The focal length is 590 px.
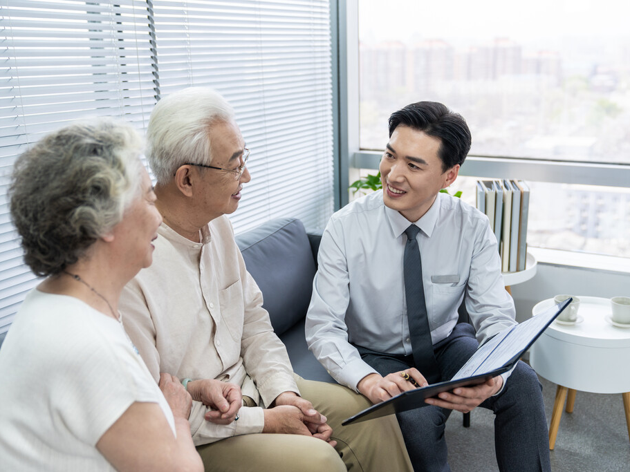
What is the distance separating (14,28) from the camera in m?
1.74

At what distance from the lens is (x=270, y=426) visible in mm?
1524

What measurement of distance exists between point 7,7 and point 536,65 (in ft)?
7.75

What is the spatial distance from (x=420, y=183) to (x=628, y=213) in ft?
5.13

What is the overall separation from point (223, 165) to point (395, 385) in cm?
76

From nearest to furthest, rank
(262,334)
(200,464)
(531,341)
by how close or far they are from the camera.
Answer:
(200,464) < (531,341) < (262,334)

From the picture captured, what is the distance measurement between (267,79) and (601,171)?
5.55 ft

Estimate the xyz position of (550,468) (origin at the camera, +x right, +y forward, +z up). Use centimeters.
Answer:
(68, 170, -68)

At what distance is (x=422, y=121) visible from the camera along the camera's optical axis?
1.87m

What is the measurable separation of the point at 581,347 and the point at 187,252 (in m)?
1.49

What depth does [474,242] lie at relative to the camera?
6.50 feet

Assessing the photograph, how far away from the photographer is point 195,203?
1519 mm

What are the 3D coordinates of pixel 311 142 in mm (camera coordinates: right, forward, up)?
(-19, 3294, 523)

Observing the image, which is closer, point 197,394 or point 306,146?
point 197,394

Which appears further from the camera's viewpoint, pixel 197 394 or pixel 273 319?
pixel 273 319

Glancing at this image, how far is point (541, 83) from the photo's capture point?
9.68 feet

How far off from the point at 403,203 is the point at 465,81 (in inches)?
61.6

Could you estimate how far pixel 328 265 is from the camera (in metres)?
1.94

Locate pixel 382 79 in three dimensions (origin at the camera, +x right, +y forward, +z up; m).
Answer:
(0.39, 3.42, 0.92)

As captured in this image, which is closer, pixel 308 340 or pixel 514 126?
pixel 308 340

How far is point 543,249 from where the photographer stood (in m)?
3.12

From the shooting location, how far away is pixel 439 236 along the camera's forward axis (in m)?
1.96

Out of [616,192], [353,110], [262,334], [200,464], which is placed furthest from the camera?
[353,110]
